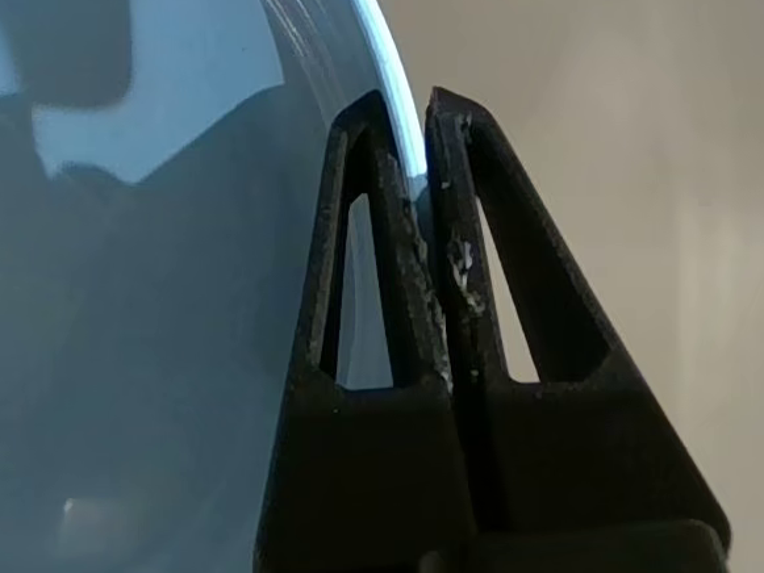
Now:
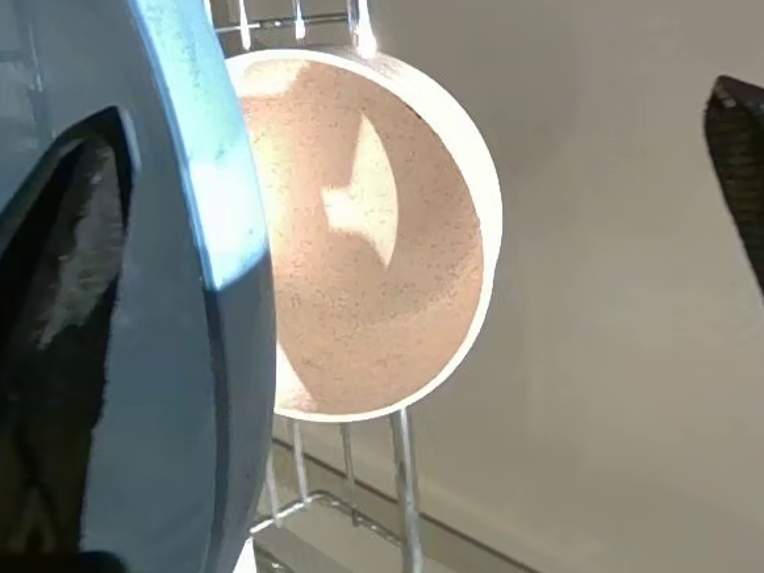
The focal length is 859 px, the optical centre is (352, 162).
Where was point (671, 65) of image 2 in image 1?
[499, 28]
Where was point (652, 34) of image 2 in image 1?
[483, 0]
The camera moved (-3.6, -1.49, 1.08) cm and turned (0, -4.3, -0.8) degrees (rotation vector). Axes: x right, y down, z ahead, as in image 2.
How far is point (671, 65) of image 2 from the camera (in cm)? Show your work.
Same point in image 1: (499, 28)
Lens distortion: small
Without the rotation = (499, 28) rotated by (0, 4.3, 0.8) degrees = (568, 28)
Shift in x = 568 - 671 = -103 px
Pixels from centre = 568 - 352 = 216 px
Depth = (focal length * move right - pixels from centre * move ahead) / shift = (859 * (-3.6) - 216 * 1.08) / (-103) = (-3092.4 - 233.28) / (-103) = -3325.68 / (-103) = 32.3 cm
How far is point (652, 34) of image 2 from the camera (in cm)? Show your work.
Same point in image 1: (483, 0)
Lens distortion: small
Without the rotation = (483, 0) rotated by (0, 4.3, 0.8) degrees = (552, 0)
Shift in x = 552 - 652 = -100 px
Pixels from centre = 552 - 352 = 200 px
Depth = (focal length * move right - pixels from centre * move ahead) / shift = (859 * (-3.6) - 200 * 1.08) / (-100) = (-3092.4 - 216) / (-100) = -3308.4 / (-100) = 33.1 cm
